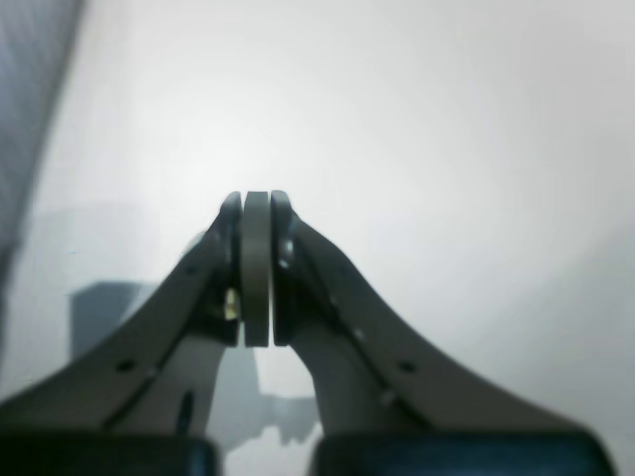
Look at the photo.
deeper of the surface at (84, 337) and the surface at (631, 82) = The surface at (631, 82).
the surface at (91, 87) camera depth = 5.5 inches.
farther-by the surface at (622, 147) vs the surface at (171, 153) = 4.2 inches.
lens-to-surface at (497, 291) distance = 8.8 inches.
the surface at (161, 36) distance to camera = 5.9 inches.
